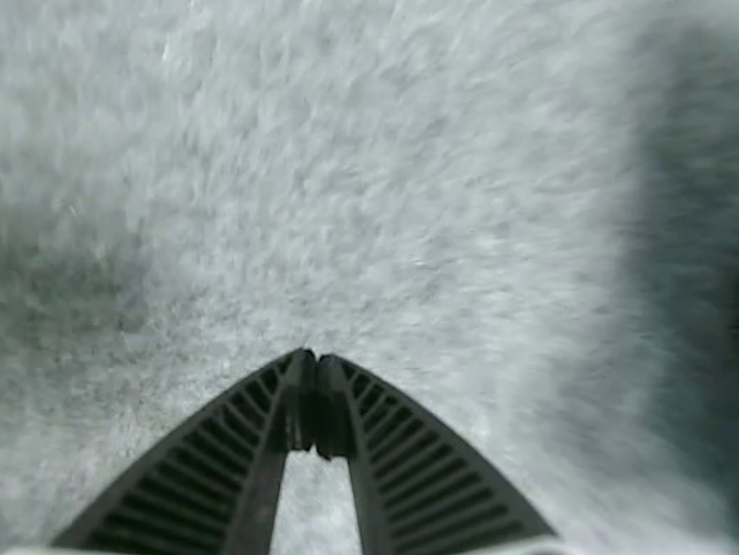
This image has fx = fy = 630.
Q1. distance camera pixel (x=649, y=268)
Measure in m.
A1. 0.227

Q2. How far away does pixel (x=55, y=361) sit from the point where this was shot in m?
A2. 0.211

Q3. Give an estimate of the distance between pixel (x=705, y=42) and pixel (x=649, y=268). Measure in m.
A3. 0.092

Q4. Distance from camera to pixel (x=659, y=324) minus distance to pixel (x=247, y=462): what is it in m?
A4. 0.125

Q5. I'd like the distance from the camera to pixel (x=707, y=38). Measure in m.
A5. 0.238

